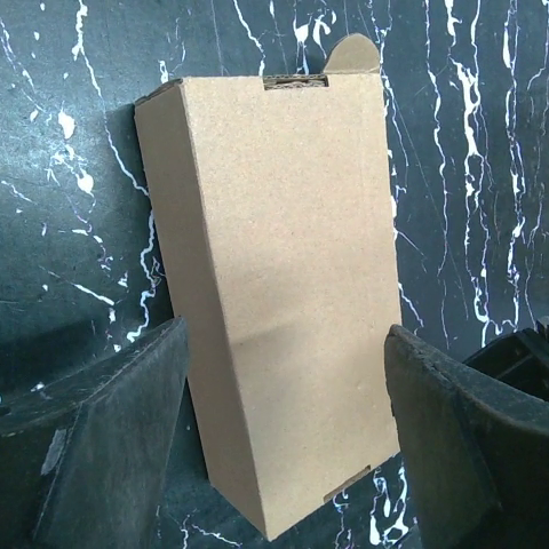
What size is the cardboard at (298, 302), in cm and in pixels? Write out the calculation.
True size ≈ 17.7 cm
Endpoints: (253, 77), (337, 490)
Size in pixels = √((337 - 253)² + (490 - 77)²) = 421 px
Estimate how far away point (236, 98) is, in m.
0.150
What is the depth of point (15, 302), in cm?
16.5
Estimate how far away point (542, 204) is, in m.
0.394
